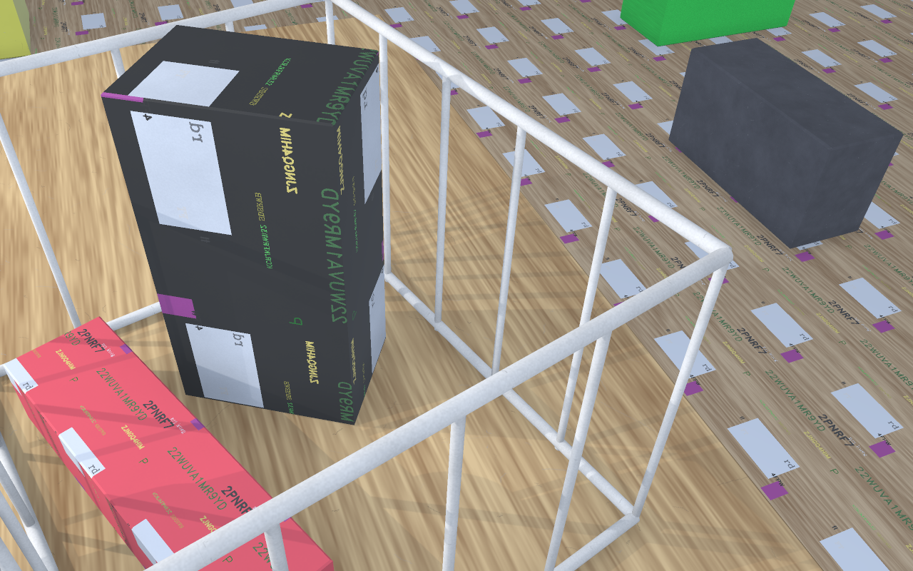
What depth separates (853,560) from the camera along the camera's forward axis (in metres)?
1.117

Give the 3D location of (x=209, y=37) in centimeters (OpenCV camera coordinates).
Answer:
(-10.4, -10.4, 33.5)

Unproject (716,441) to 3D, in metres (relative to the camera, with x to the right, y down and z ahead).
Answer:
(0.132, 0.079, 0.405)

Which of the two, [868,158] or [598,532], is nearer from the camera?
[598,532]

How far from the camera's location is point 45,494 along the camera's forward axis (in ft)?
1.200

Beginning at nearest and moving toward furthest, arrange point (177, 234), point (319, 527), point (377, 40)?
1. point (177, 234)
2. point (319, 527)
3. point (377, 40)

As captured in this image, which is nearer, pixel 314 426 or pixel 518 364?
pixel 518 364

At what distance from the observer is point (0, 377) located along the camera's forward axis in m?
0.416

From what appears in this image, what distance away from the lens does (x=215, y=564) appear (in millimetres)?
301

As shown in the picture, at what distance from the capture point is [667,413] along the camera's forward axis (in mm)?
315

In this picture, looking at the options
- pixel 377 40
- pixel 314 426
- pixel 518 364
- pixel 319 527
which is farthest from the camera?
pixel 377 40

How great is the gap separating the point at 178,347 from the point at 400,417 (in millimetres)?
115

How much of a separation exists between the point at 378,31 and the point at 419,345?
170 mm

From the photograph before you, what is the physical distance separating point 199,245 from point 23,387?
4.31 inches

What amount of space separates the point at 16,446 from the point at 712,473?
0.339 meters

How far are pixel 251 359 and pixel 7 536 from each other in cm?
12.8

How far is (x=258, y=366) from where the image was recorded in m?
0.385

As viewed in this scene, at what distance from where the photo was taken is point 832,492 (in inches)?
47.26

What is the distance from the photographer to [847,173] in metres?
1.543

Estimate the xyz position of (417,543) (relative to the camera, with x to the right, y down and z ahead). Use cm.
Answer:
(-1.7, 11.5, 35.5)

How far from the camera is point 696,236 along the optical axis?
266mm

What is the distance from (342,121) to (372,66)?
0.044 meters

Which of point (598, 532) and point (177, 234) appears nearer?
point (177, 234)
